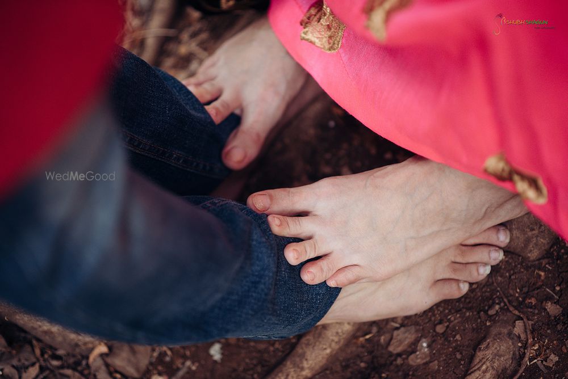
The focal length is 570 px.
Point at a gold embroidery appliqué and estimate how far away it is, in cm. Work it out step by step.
Pixel: (518, 179)
Endpoints: (487, 159), (547, 199)
Span in pixels = sqrt((547 - 487)**2 + (199 - 159)**2) = 72 px
Actual span ~ 4.8 cm
Distance = focal length * actual span / span in pixels = 570 * 4.8 / 72 = 38.0 cm
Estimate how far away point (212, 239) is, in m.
0.34
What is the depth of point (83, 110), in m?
0.29
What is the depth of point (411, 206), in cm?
46.0
